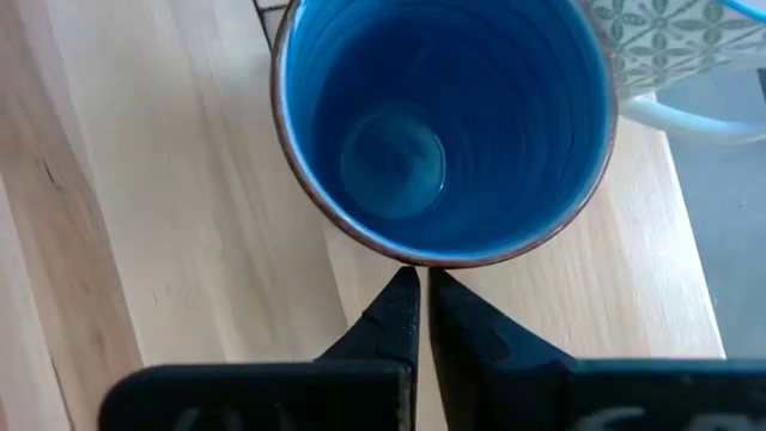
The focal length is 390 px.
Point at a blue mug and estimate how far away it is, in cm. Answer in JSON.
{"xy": [445, 115], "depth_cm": 15.5}
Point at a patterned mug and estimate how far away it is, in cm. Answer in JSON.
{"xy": [674, 37], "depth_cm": 12.2}
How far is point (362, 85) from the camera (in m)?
0.145
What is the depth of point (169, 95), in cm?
22.5
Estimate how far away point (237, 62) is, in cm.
23.1
